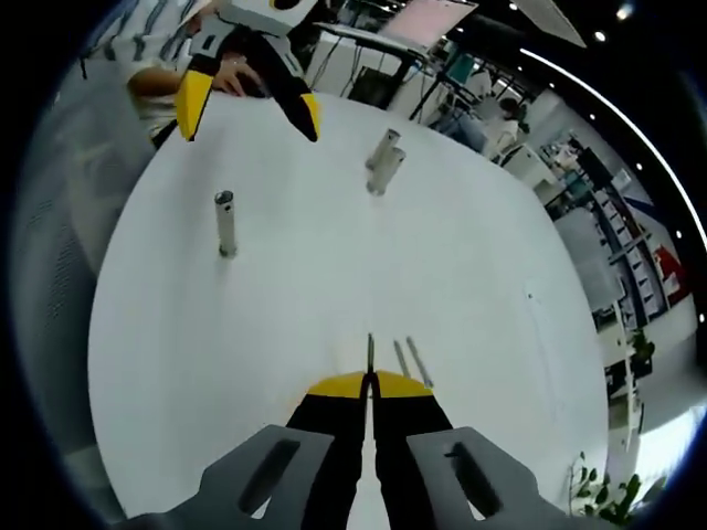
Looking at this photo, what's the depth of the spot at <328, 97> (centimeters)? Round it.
40 cm
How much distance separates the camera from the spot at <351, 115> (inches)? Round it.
15 in
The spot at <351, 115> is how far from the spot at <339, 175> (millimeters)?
216 mm
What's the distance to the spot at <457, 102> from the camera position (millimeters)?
2146 mm
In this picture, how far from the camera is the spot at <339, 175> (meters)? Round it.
0.28 m
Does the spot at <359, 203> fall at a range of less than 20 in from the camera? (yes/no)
yes
